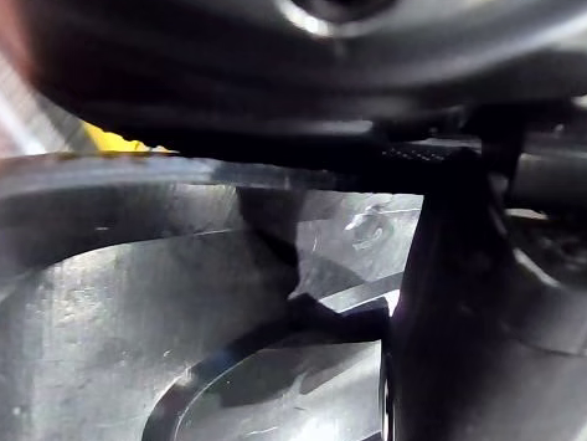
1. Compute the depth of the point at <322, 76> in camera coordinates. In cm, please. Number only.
5.1
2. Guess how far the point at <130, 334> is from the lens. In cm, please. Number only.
8.3
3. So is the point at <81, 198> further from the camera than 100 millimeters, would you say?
nope
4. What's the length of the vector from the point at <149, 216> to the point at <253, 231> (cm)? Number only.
2.2
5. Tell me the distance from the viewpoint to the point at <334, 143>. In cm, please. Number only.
6.3
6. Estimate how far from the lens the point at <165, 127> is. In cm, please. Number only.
6.5
